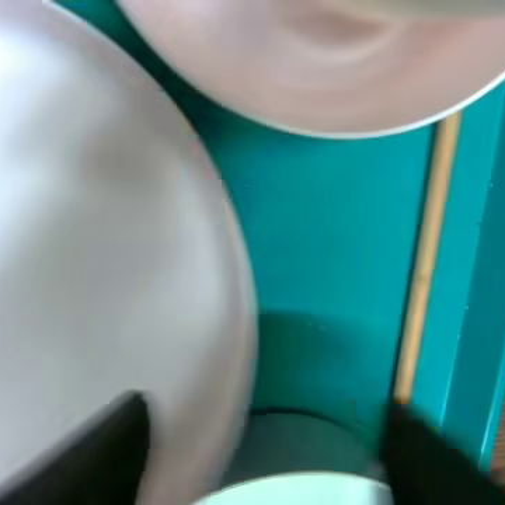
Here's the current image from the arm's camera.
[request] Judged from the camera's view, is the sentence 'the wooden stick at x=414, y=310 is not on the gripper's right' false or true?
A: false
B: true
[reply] A
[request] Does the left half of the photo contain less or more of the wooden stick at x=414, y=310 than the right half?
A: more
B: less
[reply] B
